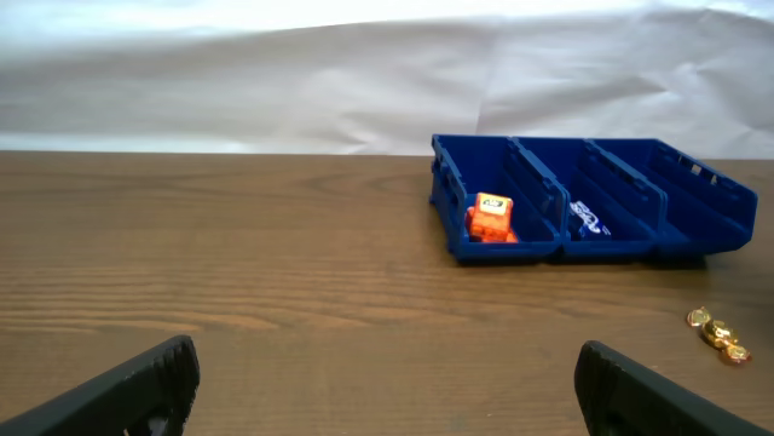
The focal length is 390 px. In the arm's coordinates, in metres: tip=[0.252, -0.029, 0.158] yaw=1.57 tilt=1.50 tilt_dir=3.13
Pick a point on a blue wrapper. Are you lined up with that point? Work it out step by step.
Blue wrapper: at (587, 228)
Spot straight below the gripper: below the picture
Error right in the picture ~ 0.205 m
Error up in the picture ~ 0.288 m
Picture right, in the arm's axes = (cos(yaw), sin(yaw)) = (cos(1.57), sin(1.57)) = (0.001, 1.000)
Picture up, in the arm's axes = (-sin(yaw), cos(yaw)) = (-1.000, 0.001)
Move = error right * picture right + error up * picture up = 0.205 * (0.001, 1.000) + 0.288 * (-1.000, 0.001) = (-0.288, 0.205) m
Target = tip + move = (0.252, -0.029) + (-0.288, 0.205) = (-0.036, 0.176) m
Length of the move = sqrt((-0.288)**2 + 0.205**2) = 0.354 m
Lined up (within 0.02 m)? 0.354 >= 0.02, so no
